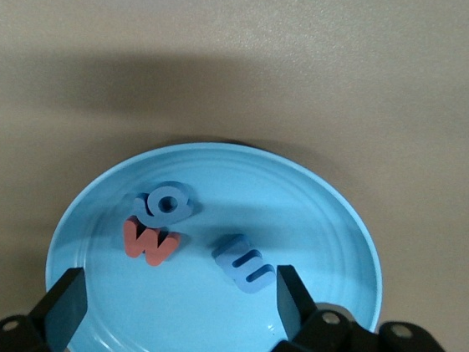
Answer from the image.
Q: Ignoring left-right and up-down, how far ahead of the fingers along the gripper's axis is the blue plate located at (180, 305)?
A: 4.4 centimeters.
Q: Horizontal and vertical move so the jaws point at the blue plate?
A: Left: 0.4 centimeters, down: 4.7 centimeters.
